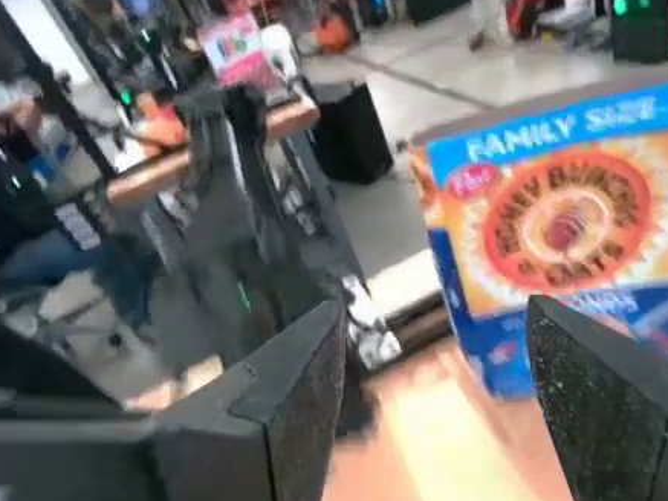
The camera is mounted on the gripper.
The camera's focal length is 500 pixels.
**Question:** Looking at this photo, what's the depth of the spot at pixel column 116, row 141?
1. 1.17 meters 2. 0.63 meters 3. 2.15 meters 4. 0.35 meters
**Answer:** 3.

**Question:** Give me the range from the camera to the spot at pixel column 485, row 104.
1. 1.64 meters 2. 3.33 meters 3. 6.75 meters
**Answer:** 2.

**Question:** Ranking the spot at pixel column 470, row 22 and the spot at pixel column 141, row 287 by distance from the camera, which comes out farther?
1. the spot at pixel column 141, row 287 2. the spot at pixel column 470, row 22
**Answer:** 2.

**Question:** So how far away from us is the spot at pixel column 540, row 87 in this picture?
1. 2.19 meters 2. 3.21 meters
**Answer:** 2.

**Question:** Please tell me the depth of the spot at pixel column 534, row 170 as seen from the camera.
1. 0.38 meters 2. 0.78 meters 3. 0.19 meters 4. 1.59 meters
**Answer:** 1.

**Question:** How far is the spot at pixel column 492, row 243 from me, looking through this camera?
1. 0.25 meters 2. 0.43 meters
**Answer:** 2.

**Question:** Between the spot at pixel column 534, row 170 and the spot at pixel column 116, row 141, what's the distance?
1. 9.63 meters 2. 4.49 meters 3. 20.65 meters 4. 2.10 meters
**Answer:** 4.

**Question:** Next, the distance between the spot at pixel column 485, row 104 and the spot at pixel column 470, row 22.
1. 3.12 meters 2. 2.22 meters 3. 1.58 meters
**Answer:** 2.

